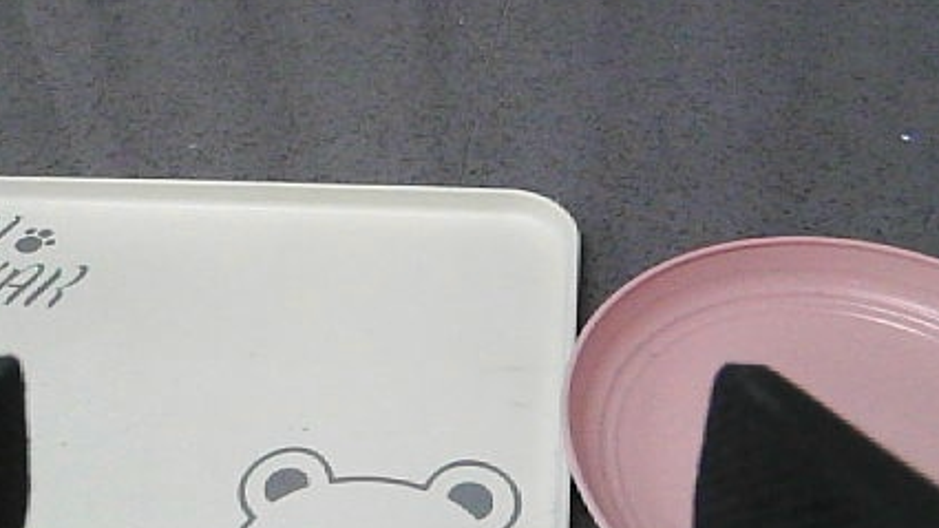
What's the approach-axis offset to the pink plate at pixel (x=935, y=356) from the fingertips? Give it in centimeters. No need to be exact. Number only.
27
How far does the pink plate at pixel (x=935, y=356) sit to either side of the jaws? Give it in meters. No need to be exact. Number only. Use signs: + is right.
0.22
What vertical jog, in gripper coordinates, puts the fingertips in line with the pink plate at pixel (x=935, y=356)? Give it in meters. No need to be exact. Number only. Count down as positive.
0.15
